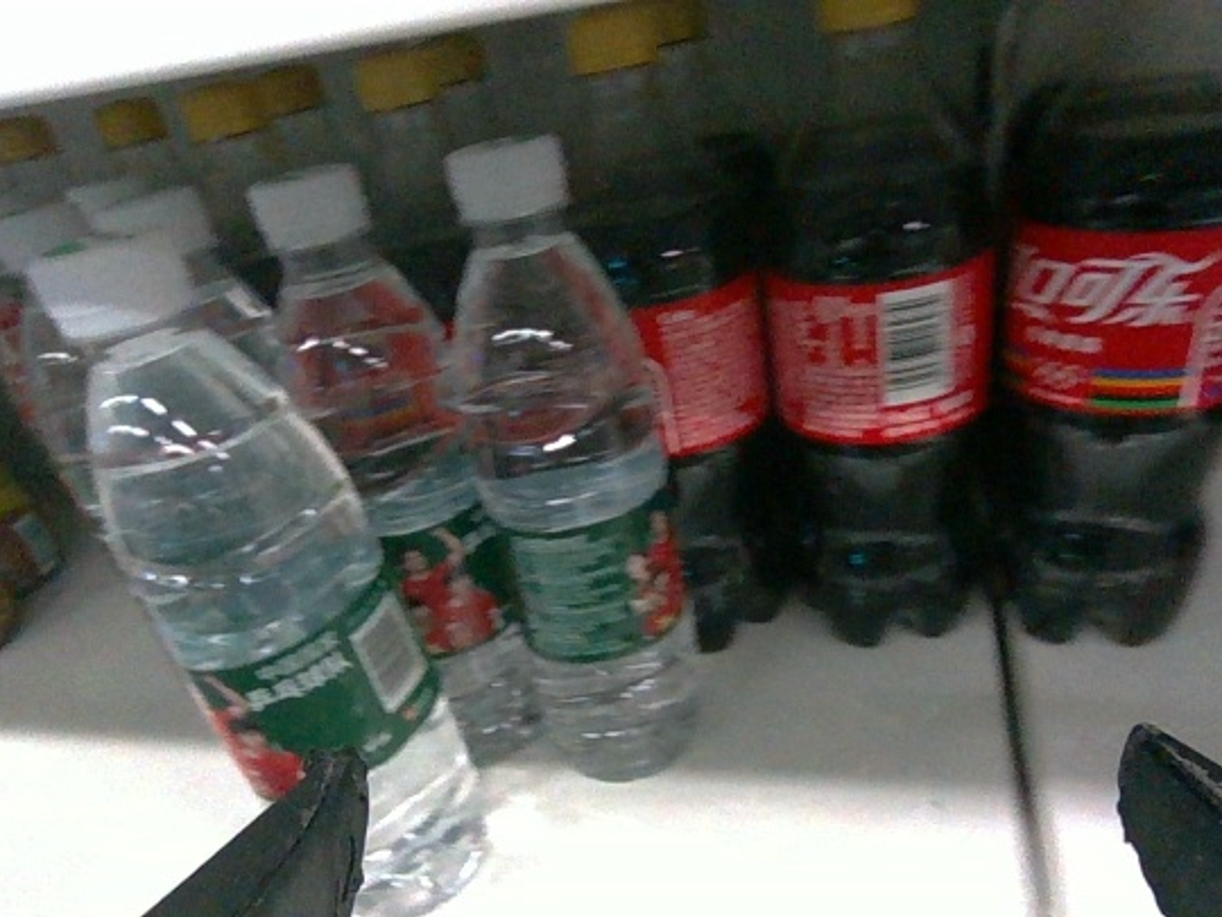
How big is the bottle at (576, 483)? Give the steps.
True size ≈ 22.2 cm
Edge pixels: (498, 143), (643, 774)
Size in pixels = √((643 − 498)² + (774 − 143)²) = 647 px
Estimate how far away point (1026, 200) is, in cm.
28.9
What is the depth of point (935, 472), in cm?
33.2
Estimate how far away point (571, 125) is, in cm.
32.1
